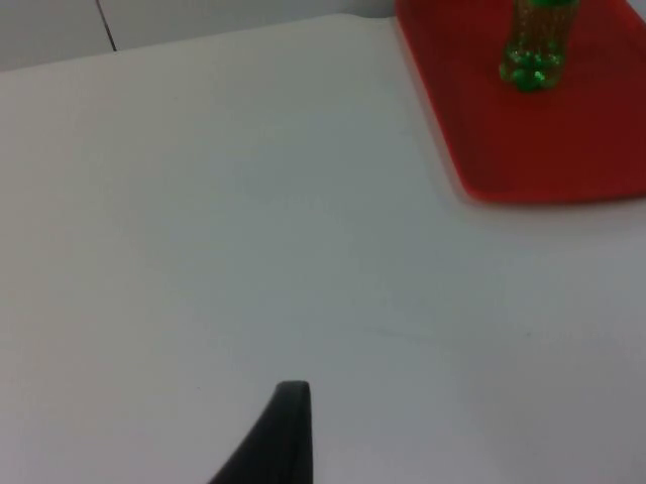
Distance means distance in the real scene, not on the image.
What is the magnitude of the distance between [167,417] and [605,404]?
29.0 cm

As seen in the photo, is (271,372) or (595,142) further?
(595,142)

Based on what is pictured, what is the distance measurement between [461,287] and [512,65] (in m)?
0.264

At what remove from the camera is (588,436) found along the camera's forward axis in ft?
1.303

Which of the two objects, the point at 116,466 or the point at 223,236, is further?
the point at 223,236

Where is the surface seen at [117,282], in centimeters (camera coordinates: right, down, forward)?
(-16.5, 2.3, 49.2)

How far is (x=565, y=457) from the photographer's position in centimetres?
38.9

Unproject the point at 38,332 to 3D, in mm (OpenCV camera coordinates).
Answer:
(-214, 59, 465)

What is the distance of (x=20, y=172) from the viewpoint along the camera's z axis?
579 millimetres

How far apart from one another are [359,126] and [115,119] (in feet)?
0.803

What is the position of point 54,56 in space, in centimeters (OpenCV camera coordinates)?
(-30.1, -21.7, 69.1)

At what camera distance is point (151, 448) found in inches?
15.92

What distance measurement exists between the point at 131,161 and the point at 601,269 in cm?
41.8

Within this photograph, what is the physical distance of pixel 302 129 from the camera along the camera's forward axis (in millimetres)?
603

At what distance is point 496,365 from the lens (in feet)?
1.415

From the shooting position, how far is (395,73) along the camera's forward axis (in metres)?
0.655

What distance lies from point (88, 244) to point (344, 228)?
0.702 ft

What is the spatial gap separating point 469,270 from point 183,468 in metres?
0.253

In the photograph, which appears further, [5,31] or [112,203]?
[5,31]

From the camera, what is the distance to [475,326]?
45.2cm

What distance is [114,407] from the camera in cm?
42.3

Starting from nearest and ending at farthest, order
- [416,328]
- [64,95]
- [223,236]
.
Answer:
[416,328]
[223,236]
[64,95]

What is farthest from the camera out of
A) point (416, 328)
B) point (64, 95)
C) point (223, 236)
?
point (64, 95)
